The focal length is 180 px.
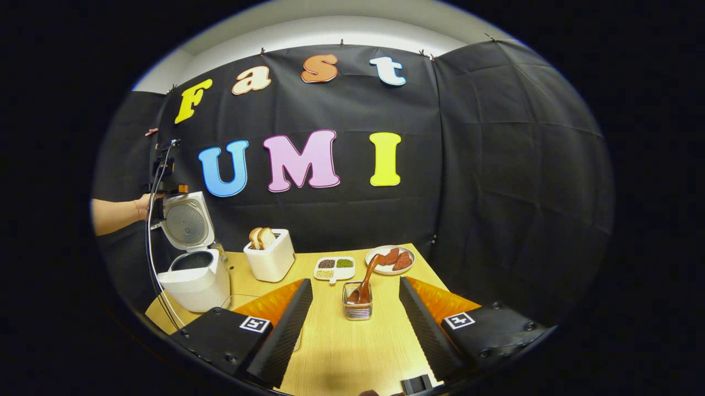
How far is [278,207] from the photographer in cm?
81.2

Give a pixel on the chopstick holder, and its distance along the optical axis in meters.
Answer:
(357, 305), 0.348 meters

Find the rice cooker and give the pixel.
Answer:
(193,269)

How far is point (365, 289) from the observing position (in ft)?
1.282

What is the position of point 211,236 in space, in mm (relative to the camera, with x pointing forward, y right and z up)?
(497, -542, -151)

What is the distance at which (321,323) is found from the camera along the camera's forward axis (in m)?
0.362

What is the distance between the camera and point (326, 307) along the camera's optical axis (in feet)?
1.402

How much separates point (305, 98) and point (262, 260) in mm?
819

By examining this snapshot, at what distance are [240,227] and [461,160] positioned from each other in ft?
4.041

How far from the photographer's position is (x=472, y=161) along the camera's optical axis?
27.38 inches

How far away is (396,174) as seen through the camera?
0.849 m

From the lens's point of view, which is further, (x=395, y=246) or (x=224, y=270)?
(x=395, y=246)

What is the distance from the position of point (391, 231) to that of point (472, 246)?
1.499ft

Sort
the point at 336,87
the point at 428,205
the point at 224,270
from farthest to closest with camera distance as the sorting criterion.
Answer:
the point at 428,205, the point at 336,87, the point at 224,270

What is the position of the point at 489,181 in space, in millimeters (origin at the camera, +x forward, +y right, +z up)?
(621, 621, 107)

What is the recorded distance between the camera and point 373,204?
0.870m

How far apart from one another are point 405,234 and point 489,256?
0.497 metres

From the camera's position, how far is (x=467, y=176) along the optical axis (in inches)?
29.06

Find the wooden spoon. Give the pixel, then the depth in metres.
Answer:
[367,278], 0.414 metres
